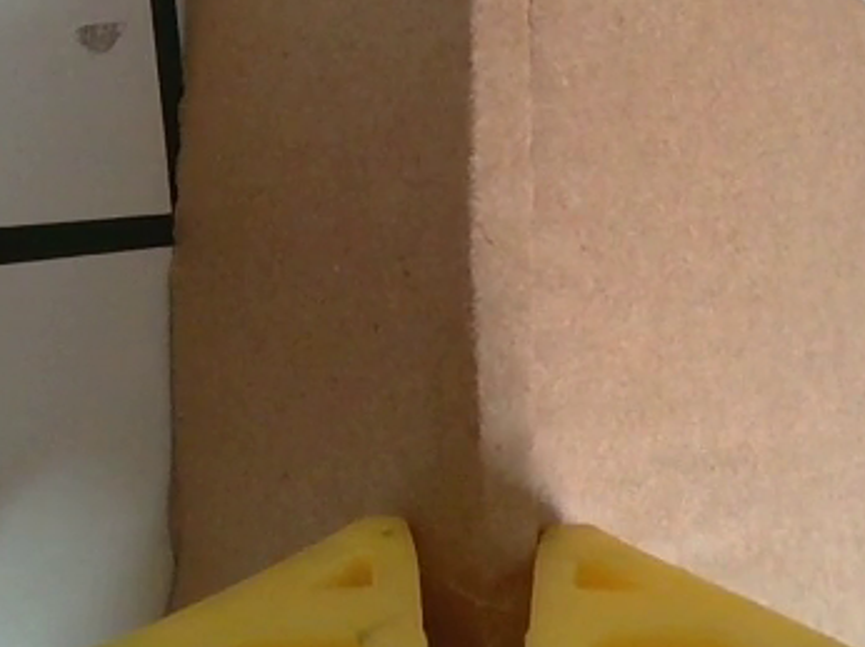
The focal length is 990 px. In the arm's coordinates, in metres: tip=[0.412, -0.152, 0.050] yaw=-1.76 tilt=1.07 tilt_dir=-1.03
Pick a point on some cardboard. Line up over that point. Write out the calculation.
Cardboard: pixel (588, 221)
Going straight down, the gripper lands at: (241, 548)
Gap right in the picture ~ 0.012 m
Gap up in the picture ~ 0.035 m
Picture right, in the arm's axes = (cos(yaw), sin(yaw)) = (cos(-1.76), sin(-1.76)) = (-0.188, -0.982)
Picture up, in the arm's axes = (-sin(yaw), cos(yaw)) = (0.982, -0.188)
Move = gap right * picture right + gap up * picture up = 0.012 * (-0.188, -0.982) + 0.035 * (0.982, -0.188) = (0.032, -0.018) m
Target = tip + move = (0.412, -0.152) + (0.032, -0.018) = (0.444, -0.170) m
Length of the move = sqrt(0.032**2 + (-0.018)**2) = 0.037 m
Already lined up (within 0.02 m)? 0.037 >= 0.02, so no
